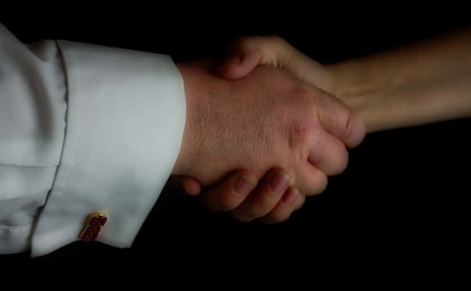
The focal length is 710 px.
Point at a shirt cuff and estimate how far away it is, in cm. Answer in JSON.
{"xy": [112, 143], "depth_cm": 44.2}
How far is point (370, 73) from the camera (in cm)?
57.1
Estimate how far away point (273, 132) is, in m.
0.510
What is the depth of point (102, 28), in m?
0.573
